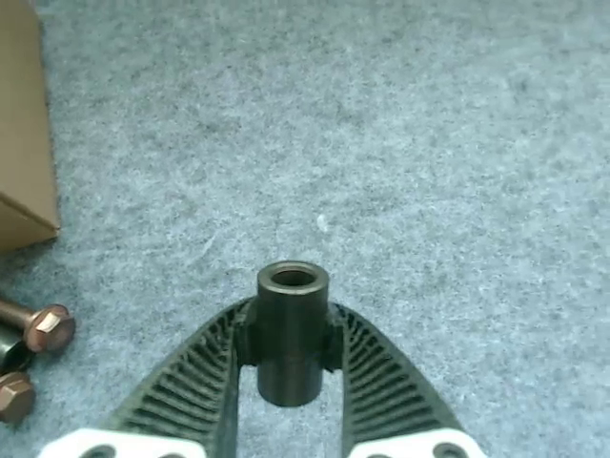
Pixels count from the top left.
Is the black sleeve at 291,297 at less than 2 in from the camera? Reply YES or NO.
NO
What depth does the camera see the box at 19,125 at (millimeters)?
Around 198 mm
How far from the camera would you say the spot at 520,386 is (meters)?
Around 0.175 m
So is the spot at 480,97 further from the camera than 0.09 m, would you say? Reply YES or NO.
YES
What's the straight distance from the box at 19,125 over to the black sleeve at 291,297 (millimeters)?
Around 173 mm
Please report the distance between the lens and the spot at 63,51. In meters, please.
Around 0.249 m
